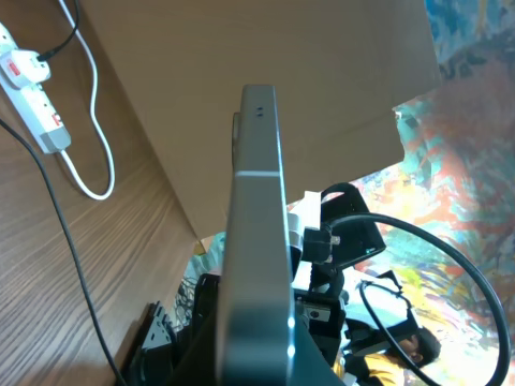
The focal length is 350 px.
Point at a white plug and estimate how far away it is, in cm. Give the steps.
Position in the image: (27, 71)
Edges: (7, 75), (38, 60)
Span in pixels = √((38 - 7)² + (75 - 60)²) = 34 px
Real span ≈ 4.6 cm
Depth = focal length · real span / span in pixels = 350 · 4.6 / 34 = 47.4 cm
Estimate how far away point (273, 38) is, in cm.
86.2
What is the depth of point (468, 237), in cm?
258.3
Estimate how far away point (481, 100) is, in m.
2.259
